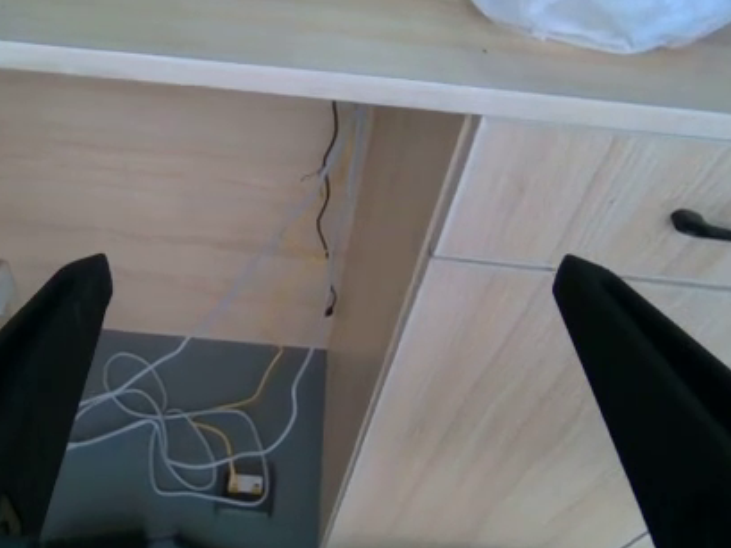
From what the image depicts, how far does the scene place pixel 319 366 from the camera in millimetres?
1345

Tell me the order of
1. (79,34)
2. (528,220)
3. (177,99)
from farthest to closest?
(177,99), (528,220), (79,34)

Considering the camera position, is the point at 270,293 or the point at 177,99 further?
the point at 270,293

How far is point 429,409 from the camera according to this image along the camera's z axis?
0.67 meters

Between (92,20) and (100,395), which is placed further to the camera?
(100,395)

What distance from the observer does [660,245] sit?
48.9 cm

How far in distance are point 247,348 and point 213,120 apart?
57.4cm

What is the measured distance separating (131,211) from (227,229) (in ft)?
0.59

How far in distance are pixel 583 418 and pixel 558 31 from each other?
1.373 feet

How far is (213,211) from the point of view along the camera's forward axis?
1.08 meters

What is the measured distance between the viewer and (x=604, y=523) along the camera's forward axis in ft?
2.96

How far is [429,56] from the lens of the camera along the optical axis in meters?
0.41

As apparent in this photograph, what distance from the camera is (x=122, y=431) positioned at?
3.877 feet

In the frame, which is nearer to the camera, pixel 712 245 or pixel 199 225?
pixel 712 245

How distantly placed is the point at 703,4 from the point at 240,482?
1.04 meters

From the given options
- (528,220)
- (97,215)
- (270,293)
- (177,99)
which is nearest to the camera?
(528,220)

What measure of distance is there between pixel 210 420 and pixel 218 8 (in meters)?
0.97

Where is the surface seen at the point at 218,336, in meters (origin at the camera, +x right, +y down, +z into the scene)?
(-0.332, 0.144, 1.340)

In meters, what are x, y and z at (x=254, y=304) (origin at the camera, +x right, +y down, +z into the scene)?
(-0.232, 0.066, 1.250)

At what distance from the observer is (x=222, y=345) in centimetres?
134.4

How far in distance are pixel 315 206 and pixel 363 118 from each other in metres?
0.19

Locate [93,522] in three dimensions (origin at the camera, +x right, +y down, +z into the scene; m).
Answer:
(-0.509, 0.468, 1.069)

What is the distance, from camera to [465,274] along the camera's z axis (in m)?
0.51
